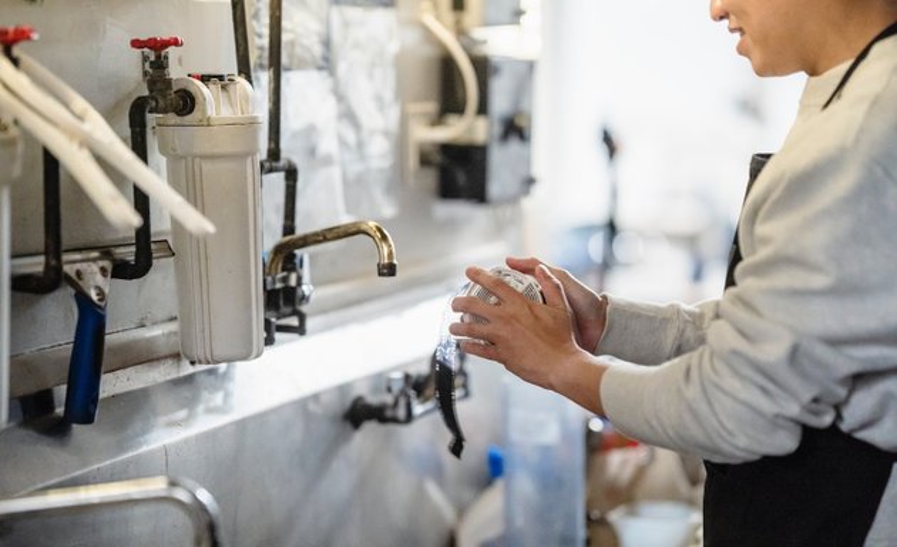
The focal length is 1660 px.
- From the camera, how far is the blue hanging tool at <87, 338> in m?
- 1.85 m
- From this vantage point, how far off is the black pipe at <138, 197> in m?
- 1.94 m
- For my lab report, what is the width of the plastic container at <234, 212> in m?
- 0.10 m
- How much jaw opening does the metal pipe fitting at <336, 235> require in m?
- 0.02 m
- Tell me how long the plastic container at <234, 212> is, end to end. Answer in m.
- 0.33 m
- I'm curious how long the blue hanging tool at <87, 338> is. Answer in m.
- 0.18 m
